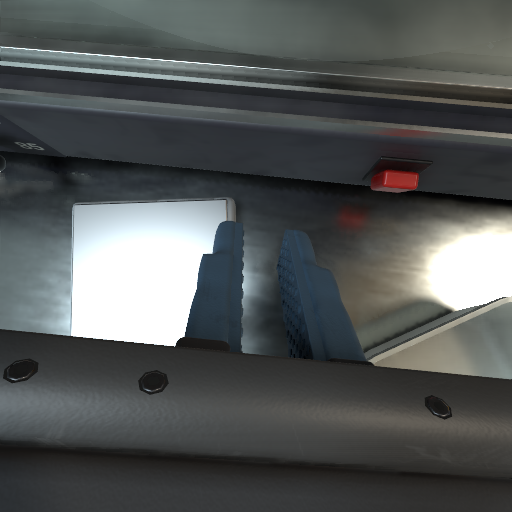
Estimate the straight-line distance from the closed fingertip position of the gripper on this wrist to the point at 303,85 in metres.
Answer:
0.07

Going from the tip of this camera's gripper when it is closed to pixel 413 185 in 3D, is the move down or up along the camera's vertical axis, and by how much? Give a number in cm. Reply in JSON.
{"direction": "up", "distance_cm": 3.1}

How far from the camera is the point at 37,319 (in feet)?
0.78

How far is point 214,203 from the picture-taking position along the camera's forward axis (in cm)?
22.0

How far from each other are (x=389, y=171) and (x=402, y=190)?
0.02 m

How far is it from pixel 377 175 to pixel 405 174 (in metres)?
0.02

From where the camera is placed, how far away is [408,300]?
0.23 meters

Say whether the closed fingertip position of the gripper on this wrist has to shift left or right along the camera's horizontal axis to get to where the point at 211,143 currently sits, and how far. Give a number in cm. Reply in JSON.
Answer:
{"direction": "left", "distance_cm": 2.5}

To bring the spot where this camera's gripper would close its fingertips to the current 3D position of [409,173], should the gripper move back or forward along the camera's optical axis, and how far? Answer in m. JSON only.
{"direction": "forward", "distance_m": 0.023}

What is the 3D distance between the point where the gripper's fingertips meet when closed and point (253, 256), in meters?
0.08

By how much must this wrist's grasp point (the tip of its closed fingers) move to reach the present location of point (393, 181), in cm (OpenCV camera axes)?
(6.8, -3.3, 2.4)

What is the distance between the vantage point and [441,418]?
0.198ft

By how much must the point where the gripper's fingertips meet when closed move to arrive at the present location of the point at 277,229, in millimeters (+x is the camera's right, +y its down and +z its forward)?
(13, -13, 84)

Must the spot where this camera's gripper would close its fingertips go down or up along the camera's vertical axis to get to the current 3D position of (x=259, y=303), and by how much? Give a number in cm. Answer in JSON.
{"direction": "down", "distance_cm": 3.7}

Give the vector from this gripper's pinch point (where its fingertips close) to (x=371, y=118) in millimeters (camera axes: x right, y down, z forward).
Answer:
(50, -57, 3)

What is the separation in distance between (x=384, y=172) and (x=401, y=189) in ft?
0.04

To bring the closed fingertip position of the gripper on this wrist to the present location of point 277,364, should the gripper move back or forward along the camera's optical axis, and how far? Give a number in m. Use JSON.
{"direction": "back", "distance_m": 0.088}

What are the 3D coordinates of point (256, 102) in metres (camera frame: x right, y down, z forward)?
(0.000, -0.070, 0.158)

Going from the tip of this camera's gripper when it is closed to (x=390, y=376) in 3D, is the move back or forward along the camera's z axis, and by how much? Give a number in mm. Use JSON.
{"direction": "back", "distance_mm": 86}

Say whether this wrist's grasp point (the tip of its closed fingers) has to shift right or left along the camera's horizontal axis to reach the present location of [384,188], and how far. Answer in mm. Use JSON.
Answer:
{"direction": "right", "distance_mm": 67}
